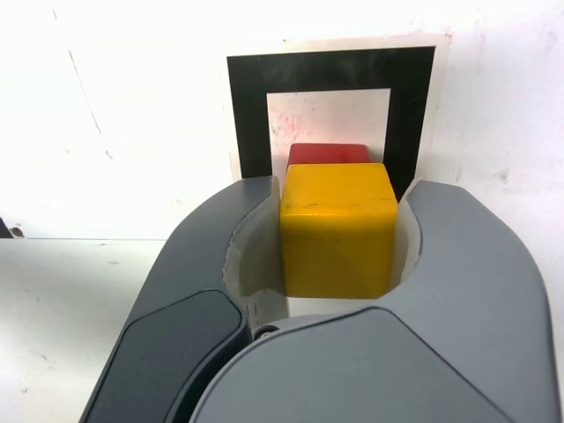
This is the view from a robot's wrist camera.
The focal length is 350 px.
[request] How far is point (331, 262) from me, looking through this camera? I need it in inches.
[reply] 4.7 inches
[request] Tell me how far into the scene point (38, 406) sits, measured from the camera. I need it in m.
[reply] 0.369 meters
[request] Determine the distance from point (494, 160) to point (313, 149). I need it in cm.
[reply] 9.8 centimeters
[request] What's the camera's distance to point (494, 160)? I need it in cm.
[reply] 18.3 centimeters
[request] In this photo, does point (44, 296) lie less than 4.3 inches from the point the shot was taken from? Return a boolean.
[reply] false
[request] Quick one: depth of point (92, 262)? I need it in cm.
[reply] 24.7 centimeters
